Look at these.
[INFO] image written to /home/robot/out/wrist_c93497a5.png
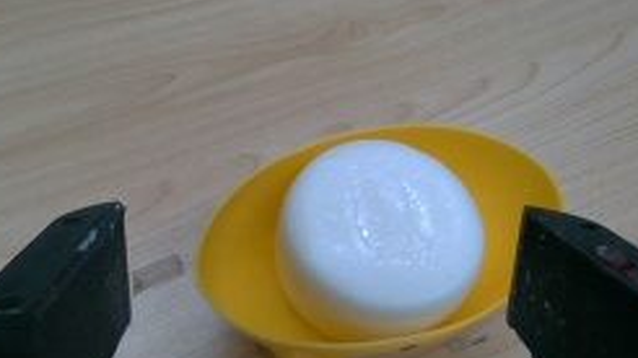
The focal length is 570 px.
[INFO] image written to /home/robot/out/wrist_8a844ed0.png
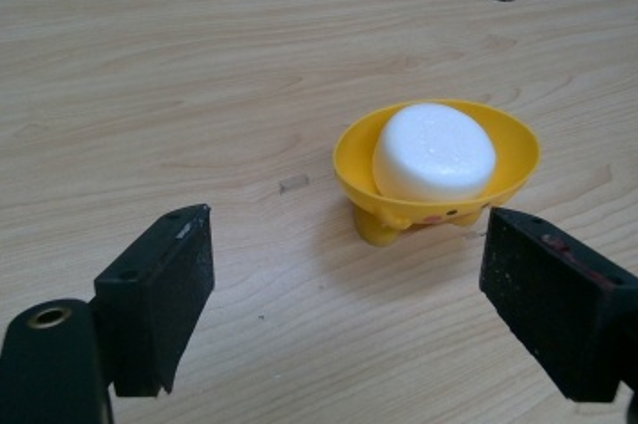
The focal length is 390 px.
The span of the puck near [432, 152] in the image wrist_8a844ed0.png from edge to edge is 65 millimetres.
